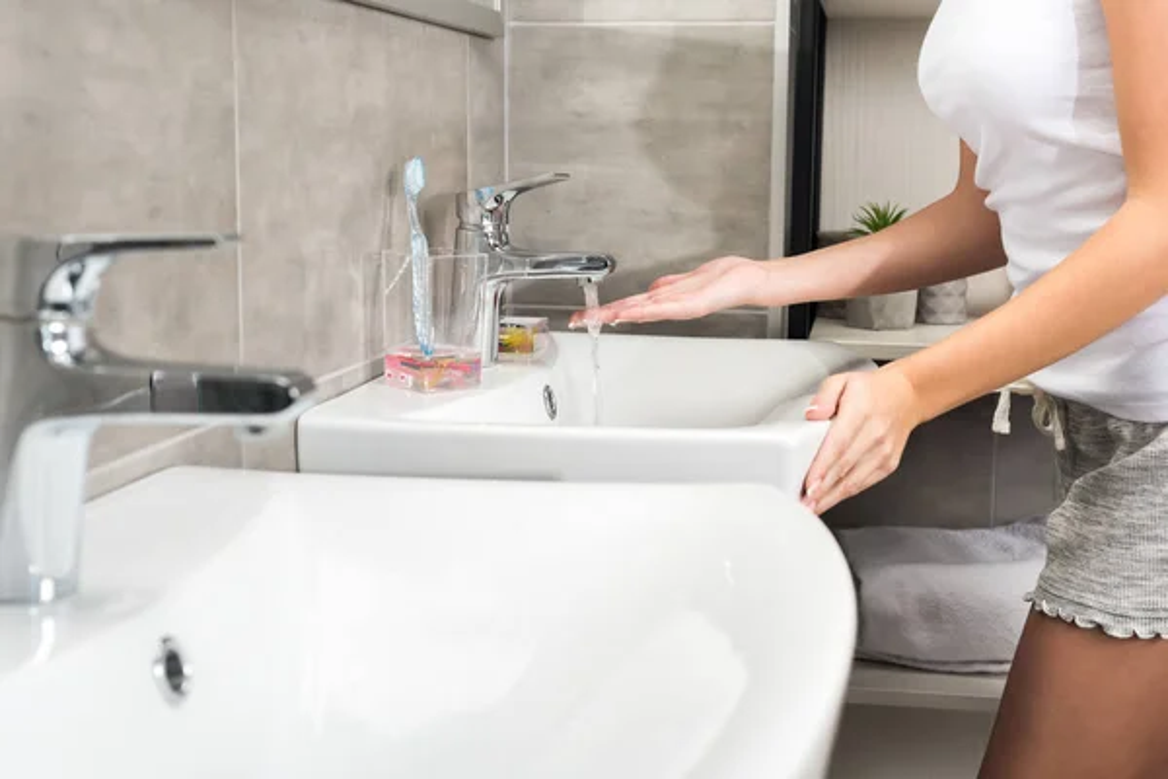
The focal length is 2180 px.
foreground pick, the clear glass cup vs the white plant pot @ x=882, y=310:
The clear glass cup.
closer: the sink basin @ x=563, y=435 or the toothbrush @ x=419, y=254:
The sink basin.
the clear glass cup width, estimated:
0.09 m.
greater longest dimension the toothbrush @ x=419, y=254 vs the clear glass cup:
The toothbrush.
